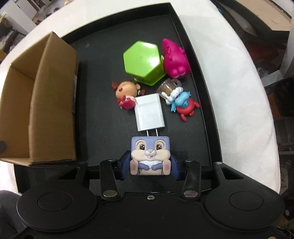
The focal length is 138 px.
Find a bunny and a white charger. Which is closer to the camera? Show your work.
Bunny: pixel (149, 154), depth: about 12.2 cm
White charger: pixel (149, 112), depth: about 17.1 cm
Comparison: 12.2 < 17.1
Closer to the camera: bunny
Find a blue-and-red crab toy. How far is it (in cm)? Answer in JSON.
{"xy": [183, 104], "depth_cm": 16.8}
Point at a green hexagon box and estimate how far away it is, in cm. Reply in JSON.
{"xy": [143, 62], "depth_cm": 15.1}
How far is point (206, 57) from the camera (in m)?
0.19
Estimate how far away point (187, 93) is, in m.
0.16
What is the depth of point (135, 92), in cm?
17.3
